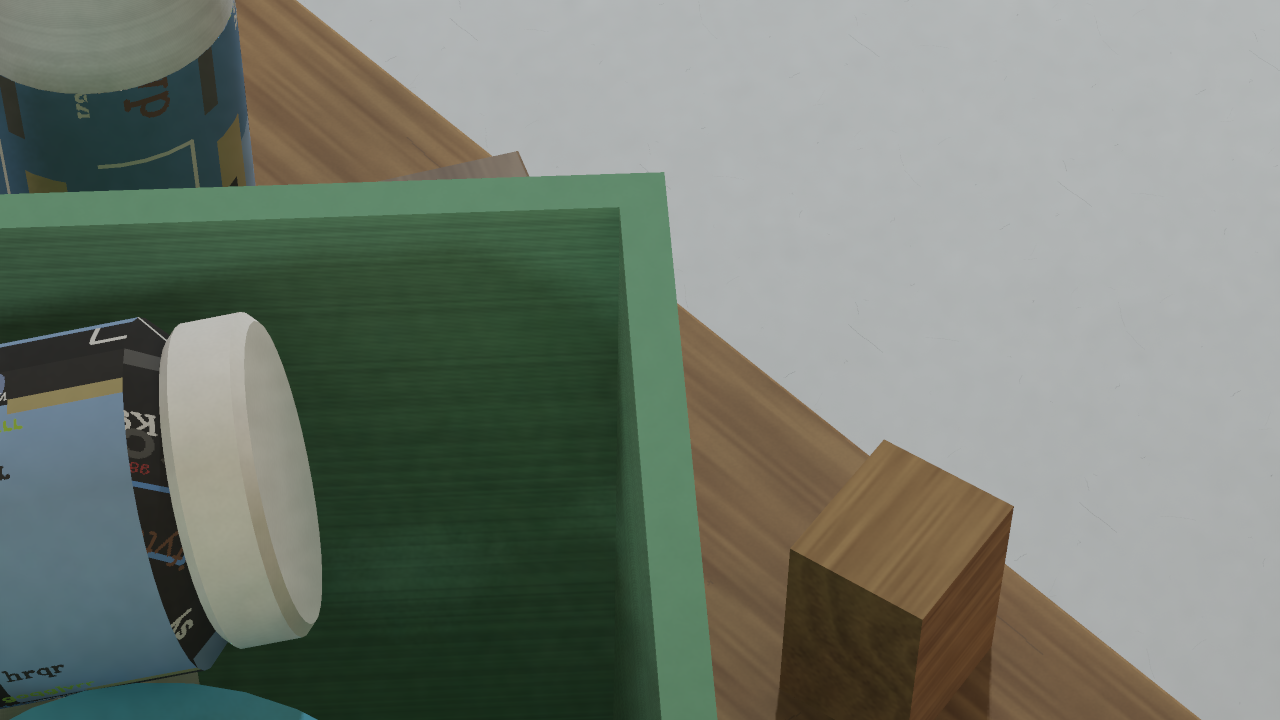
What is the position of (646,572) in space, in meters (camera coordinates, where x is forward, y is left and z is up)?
(0.531, -0.001, -0.037)

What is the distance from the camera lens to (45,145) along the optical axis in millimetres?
694

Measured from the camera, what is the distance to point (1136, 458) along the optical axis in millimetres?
1865

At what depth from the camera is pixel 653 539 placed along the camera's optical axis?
0.526m

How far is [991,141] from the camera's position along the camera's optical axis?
6.731 ft

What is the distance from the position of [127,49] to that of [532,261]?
133mm

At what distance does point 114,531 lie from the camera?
1.695ft

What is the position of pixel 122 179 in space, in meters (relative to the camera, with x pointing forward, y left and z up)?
(0.700, 0.117, 0.041)

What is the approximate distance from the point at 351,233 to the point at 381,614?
116mm

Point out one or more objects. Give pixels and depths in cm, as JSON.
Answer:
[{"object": "jar", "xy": [148, 505], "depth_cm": 51.8}]

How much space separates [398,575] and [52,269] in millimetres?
114

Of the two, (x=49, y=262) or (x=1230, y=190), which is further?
(x=1230, y=190)

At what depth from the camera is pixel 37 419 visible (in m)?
0.522

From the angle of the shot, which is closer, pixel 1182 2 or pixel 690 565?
pixel 690 565

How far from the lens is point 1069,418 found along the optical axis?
1886mm

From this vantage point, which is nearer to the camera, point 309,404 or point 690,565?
point 690,565

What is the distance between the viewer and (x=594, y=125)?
205.7cm

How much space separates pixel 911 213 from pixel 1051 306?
11.7cm
